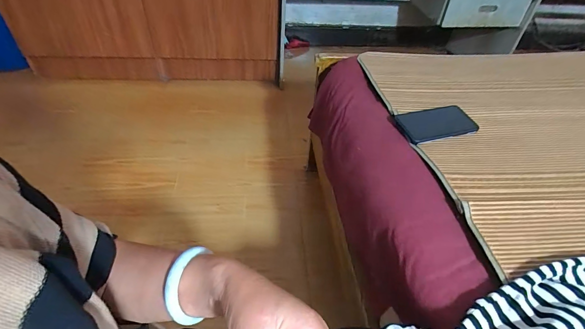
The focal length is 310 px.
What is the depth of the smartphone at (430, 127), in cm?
59.8
